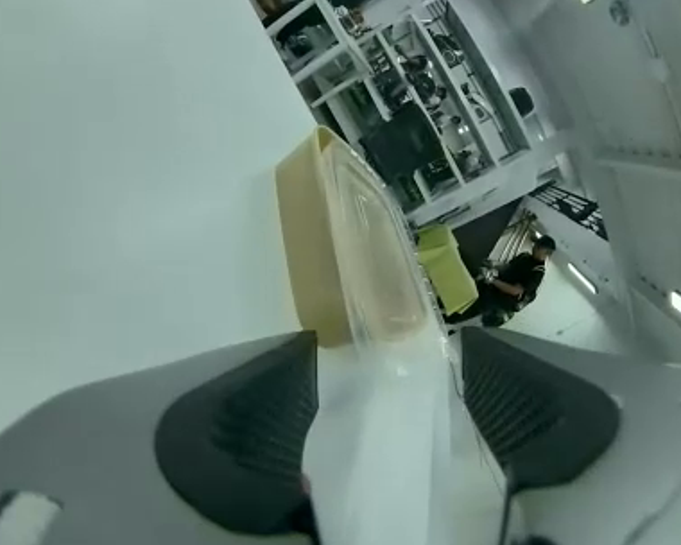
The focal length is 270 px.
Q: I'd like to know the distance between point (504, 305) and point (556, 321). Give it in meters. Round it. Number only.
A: 3.2
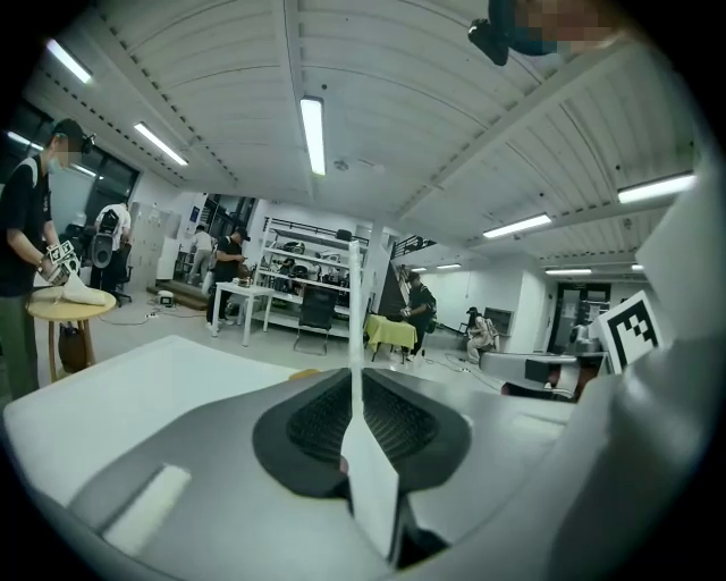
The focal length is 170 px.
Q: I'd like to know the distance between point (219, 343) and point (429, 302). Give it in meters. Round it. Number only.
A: 3.3
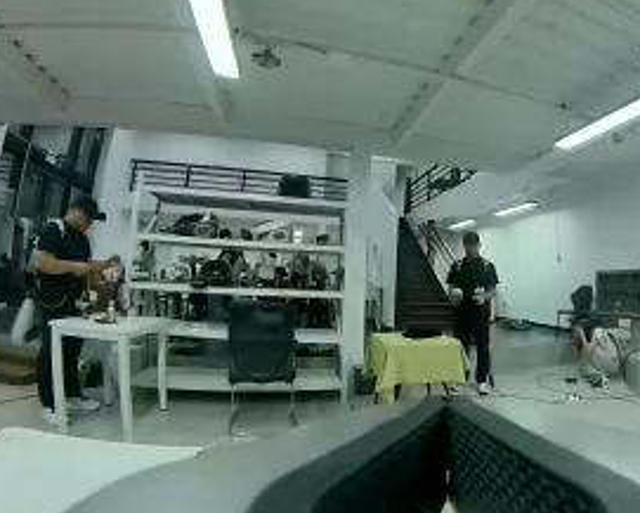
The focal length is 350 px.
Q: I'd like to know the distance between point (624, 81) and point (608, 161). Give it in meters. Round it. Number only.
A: 2.1
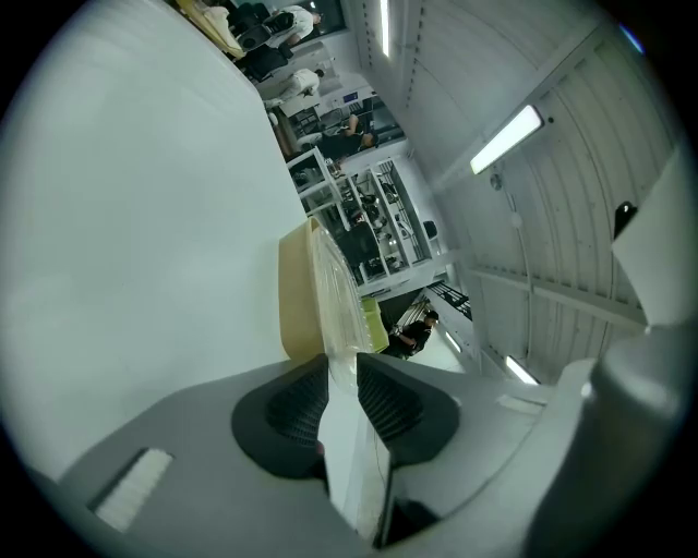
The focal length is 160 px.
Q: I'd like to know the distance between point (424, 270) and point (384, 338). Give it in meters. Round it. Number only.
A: 1.6
